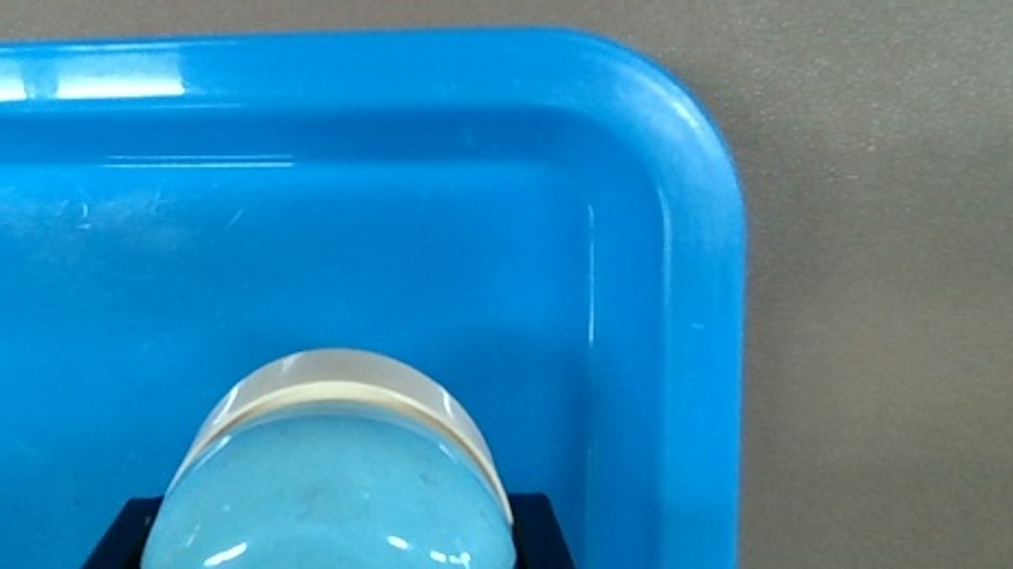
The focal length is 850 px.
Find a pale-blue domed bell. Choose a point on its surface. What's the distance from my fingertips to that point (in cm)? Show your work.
Where the fingertips would meet: at (335, 530), depth ≈ 16.4 cm
Pale-blue domed bell: at (335, 550), depth ≈ 11.3 cm
Ahead = object depth − fingertip depth = 11.3 − 16.4 = -5.1 cm
Right of the fingertips ≈ 0.3 cm
Down from the fingertips ≈ -1.6 cm
Distance = √(ahead² + right² + down²) = √((-5.1)² + 0.3² + (-1.6)²) = 5.4 cm
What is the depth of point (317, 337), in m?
0.188
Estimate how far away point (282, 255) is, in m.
0.188
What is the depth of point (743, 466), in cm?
18.0
